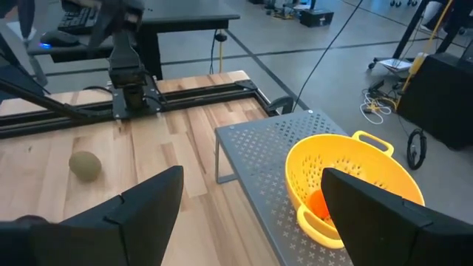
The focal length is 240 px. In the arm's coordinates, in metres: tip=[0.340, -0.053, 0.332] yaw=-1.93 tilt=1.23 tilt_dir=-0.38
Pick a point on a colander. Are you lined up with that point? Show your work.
Colander: pixel (369, 168)
Where the gripper would land if lowered vertically: below the image
Error right in the image ≈ 0.181 m
Error up in the image ≈ 0.147 m
Image right, in the arm's axes = (cos(yaw), sin(yaw)) = (cos(-1.93), sin(-1.93)) = (-0.352, -0.936)
Image up, in the arm's axes = (-sin(yaw), cos(yaw)) = (0.936, -0.352)
Move = error right × image right + error up × image up = 0.181 × (-0.352, -0.936) + 0.147 × (0.936, -0.352) = (0.074, -0.221) m
Target = tip + move = (0.340, -0.053) + (0.074, -0.221) = (0.414, -0.274) m
Distance to move = √(0.074² + (-0.221)²) = 0.233 m
Lined up (within 0.02 m)? 0.233 ≥ 0.02, so no
